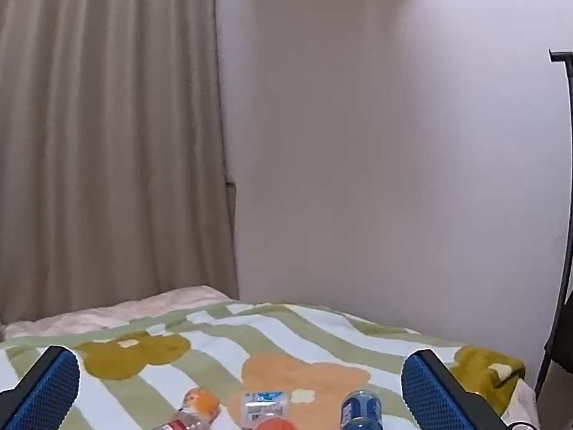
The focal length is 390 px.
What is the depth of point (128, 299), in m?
1.293
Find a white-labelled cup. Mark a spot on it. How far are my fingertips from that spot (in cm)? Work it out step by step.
Where the fingertips would meet: pixel (242, 344), depth ~ 13.1 cm
White-labelled cup: pixel (266, 404), depth ~ 55.4 cm
Ahead = object depth - fingertip depth = 55.4 - 13.1 = 42.3 cm
Right of the fingertips ~ 3.5 cm
Down from the fingertips ~ 21.2 cm
Straight-line distance = sqrt(ahead**2 + right**2 + down**2) = sqrt(42.3**2 + 3.5**2 + 21.2**2) = 47.4 cm
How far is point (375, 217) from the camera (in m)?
1.024
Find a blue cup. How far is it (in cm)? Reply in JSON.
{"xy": [361, 420], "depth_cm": 47.5}
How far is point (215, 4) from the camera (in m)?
1.357
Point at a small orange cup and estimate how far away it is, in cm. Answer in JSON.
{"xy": [203, 402], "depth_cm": 57.9}
